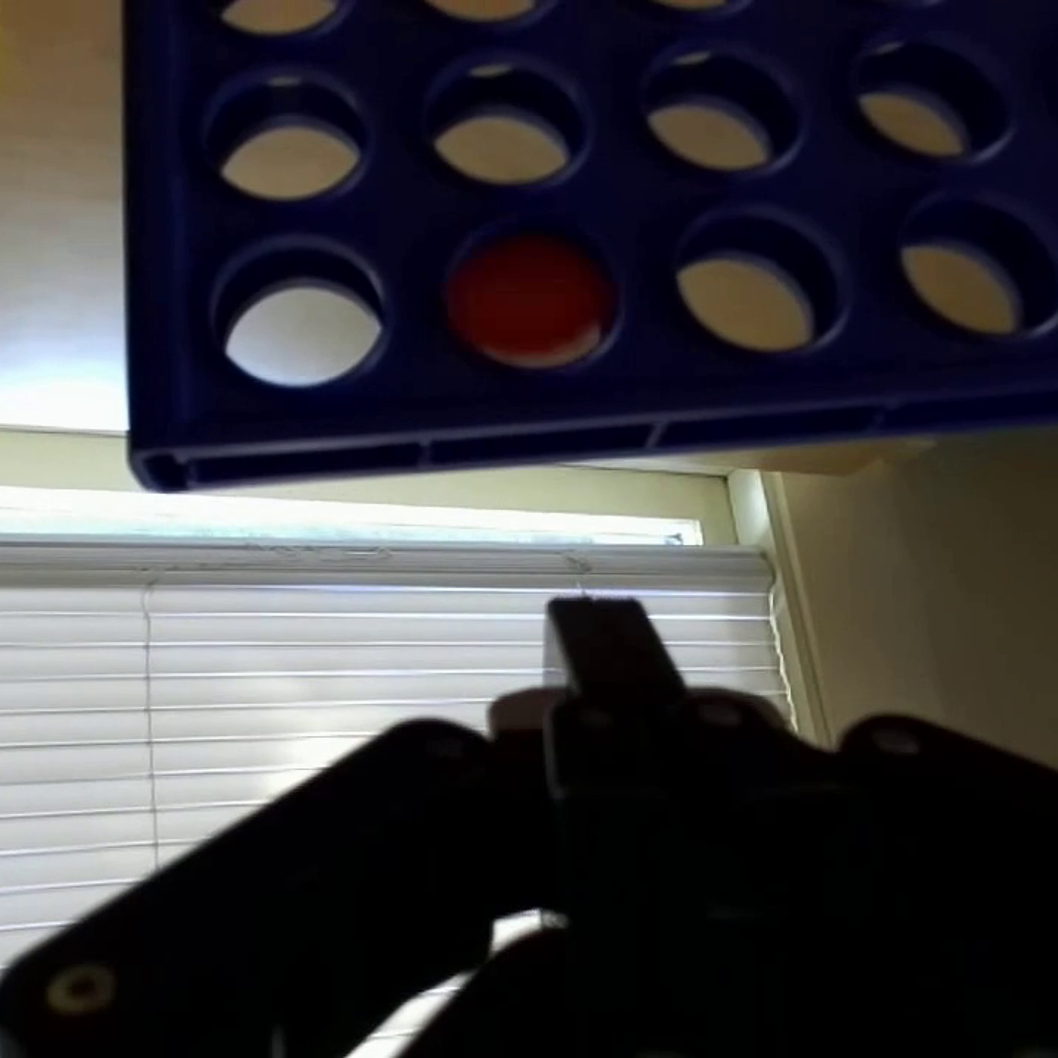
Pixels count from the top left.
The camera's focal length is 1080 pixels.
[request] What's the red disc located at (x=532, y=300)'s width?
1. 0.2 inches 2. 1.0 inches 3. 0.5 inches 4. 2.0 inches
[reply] 2
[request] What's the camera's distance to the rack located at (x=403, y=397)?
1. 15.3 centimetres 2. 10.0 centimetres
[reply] 1
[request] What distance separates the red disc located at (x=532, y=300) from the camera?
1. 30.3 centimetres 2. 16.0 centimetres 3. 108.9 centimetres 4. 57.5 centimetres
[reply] 2
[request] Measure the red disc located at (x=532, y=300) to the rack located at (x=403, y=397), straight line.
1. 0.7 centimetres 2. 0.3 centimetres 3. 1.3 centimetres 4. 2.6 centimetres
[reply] 4
